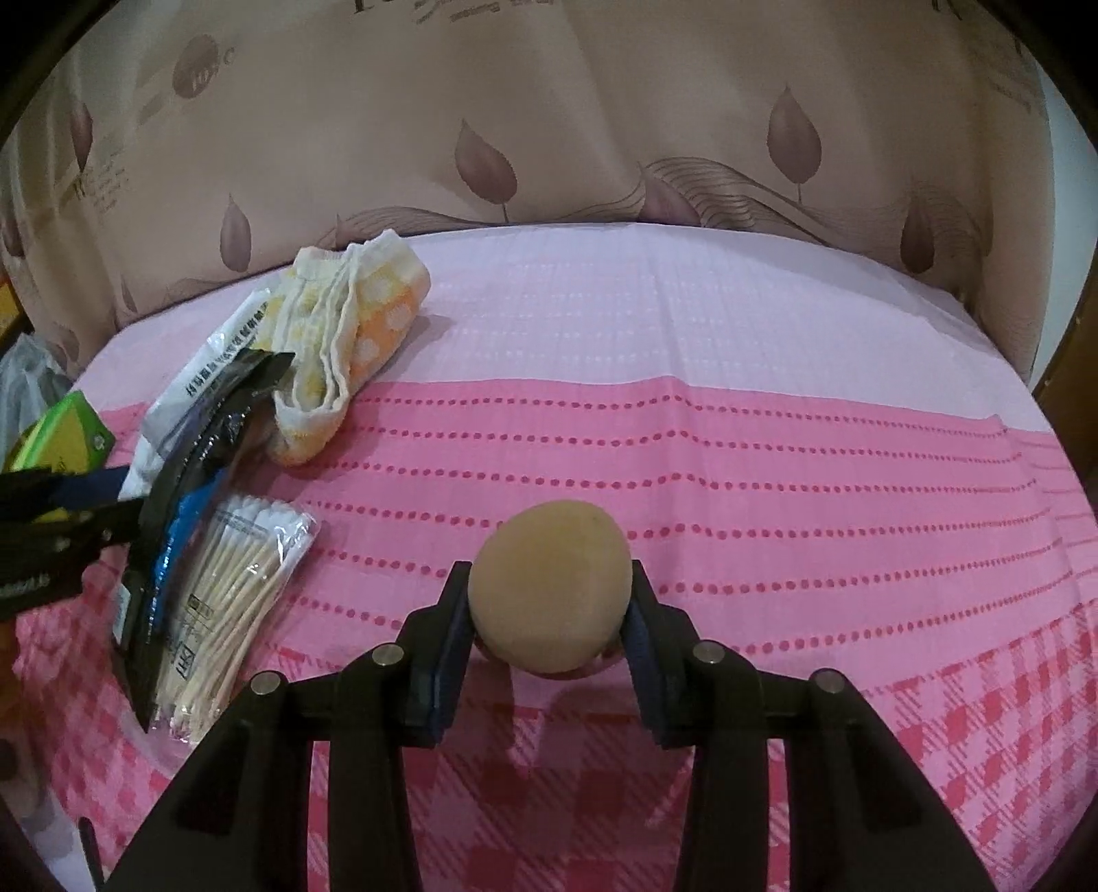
From where the picture was taken, the tan ball is about 4 inches away.
